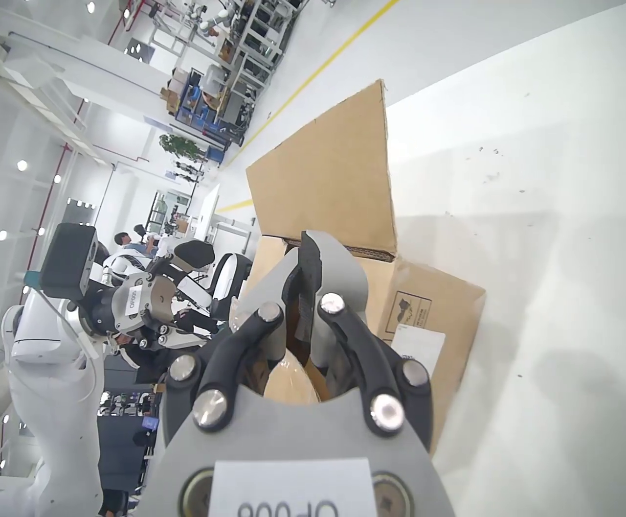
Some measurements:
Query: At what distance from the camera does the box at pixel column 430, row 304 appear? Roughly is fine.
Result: Approximately 196 mm.
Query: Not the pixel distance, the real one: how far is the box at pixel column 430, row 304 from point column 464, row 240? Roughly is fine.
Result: About 137 mm, straight-line.
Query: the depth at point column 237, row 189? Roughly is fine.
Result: Looks like 4119 mm.
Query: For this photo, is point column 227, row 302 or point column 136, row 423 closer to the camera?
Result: Going with point column 227, row 302.
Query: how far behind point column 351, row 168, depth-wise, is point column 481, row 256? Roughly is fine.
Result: Looks like 74 mm.
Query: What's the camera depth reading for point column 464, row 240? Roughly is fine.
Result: Roughly 281 mm from the viewpoint.
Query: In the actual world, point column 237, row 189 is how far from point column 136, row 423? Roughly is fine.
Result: Roughly 4709 mm.
